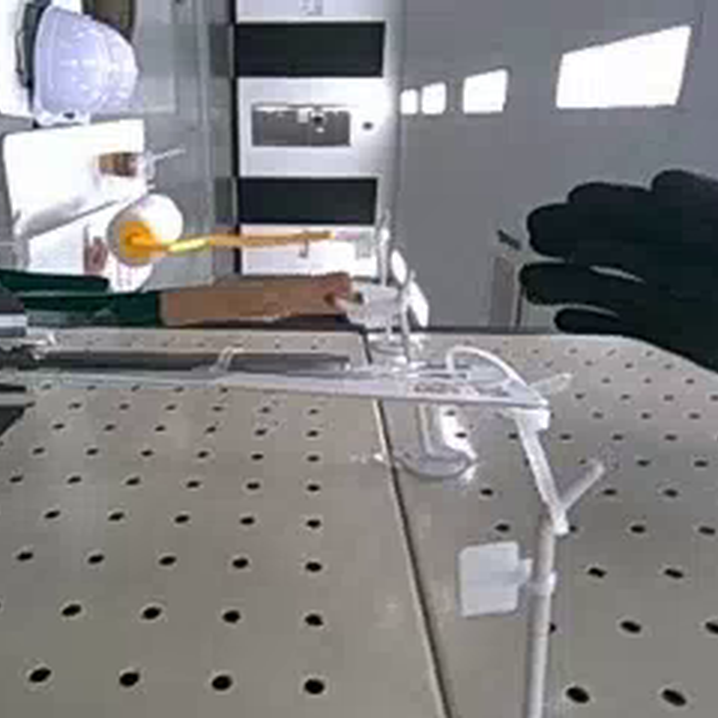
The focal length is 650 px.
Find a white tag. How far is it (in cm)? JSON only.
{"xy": [492, 566], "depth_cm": 14.6}
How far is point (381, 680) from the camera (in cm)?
20.5
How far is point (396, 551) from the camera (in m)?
0.266
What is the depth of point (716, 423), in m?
0.376
